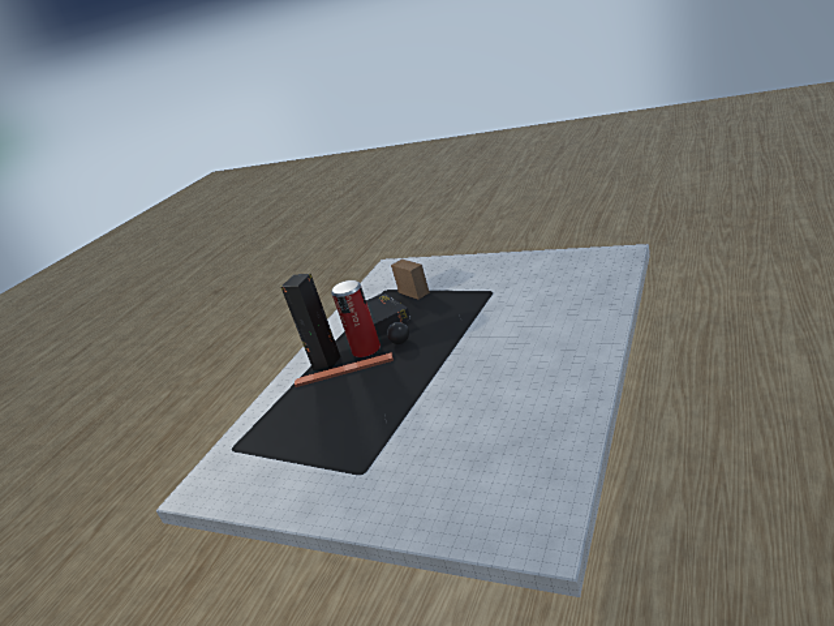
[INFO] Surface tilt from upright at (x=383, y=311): 89°
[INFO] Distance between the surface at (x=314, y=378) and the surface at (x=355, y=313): 135 millimetres
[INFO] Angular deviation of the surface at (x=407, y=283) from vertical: 1°
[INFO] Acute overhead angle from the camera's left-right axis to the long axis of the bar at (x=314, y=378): 6°
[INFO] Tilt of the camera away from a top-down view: 62°
